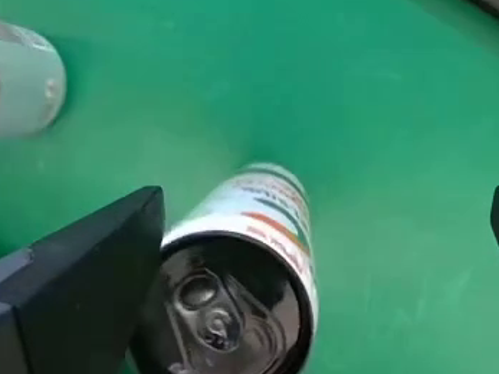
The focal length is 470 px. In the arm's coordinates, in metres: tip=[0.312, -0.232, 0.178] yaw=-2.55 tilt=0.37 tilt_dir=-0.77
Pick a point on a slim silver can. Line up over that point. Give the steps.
Slim silver can: at (222, 298)
Where the gripper would land: (337, 166)
Gap right in the image ≈ -0.029 m
Gap up in the image ≈ -0.022 m
Image right, in the arm's axes = (cos(yaw), sin(yaw)) = (cos(-2.55), sin(-2.55)) = (-0.830, -0.558)
Image up, in the arm's axes = (-sin(yaw), cos(yaw)) = (0.558, -0.830)
Move = gap right × image right + gap up × image up = -0.029 × (-0.830, -0.558) + (-0.022) × (0.558, -0.830) = (0.012, 0.034) m
Target = tip + move = (0.312, -0.232) + (0.012, 0.034) = (0.324, -0.198) m
Distance to move = √(0.012² + 0.034²) = 0.036 m
Lined up before the move (within 0.02 m)? 0.036 ≥ 0.02, so no
